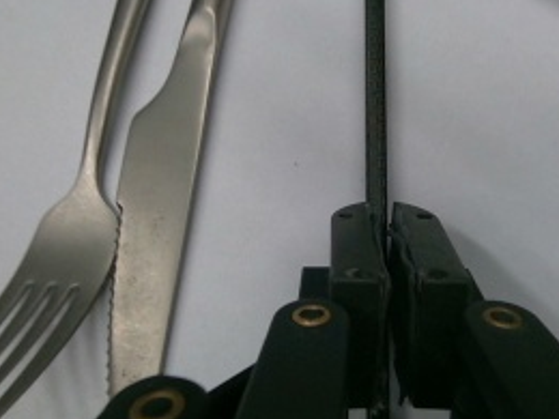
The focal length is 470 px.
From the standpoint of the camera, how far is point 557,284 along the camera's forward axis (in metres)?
0.099

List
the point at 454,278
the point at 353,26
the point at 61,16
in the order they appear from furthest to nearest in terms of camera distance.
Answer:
1. the point at 61,16
2. the point at 353,26
3. the point at 454,278

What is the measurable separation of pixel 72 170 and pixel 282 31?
71 mm

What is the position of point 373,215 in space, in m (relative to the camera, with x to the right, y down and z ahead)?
(0.021, 0.001, 0.100)

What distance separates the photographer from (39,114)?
0.465 ft

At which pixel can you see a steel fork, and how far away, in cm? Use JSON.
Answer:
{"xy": [82, 239], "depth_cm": 12.5}

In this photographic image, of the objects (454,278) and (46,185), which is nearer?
(454,278)

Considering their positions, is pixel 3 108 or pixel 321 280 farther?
pixel 3 108

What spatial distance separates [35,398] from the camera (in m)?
0.114

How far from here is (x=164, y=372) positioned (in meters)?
0.111

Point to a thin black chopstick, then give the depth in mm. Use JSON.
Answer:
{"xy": [373, 78], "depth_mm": 125}

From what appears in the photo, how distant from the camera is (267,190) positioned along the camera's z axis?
0.121 m

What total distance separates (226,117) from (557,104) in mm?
88

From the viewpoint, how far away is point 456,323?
68 millimetres

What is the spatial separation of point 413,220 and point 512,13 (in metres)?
0.079

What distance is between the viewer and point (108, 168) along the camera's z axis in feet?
0.436

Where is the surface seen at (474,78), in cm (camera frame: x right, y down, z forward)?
(5.3, -3.5, 12.0)

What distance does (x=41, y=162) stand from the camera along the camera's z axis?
0.136m

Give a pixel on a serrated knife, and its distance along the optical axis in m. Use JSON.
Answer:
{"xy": [164, 172], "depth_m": 0.128}

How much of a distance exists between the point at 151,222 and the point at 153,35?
0.196 feet
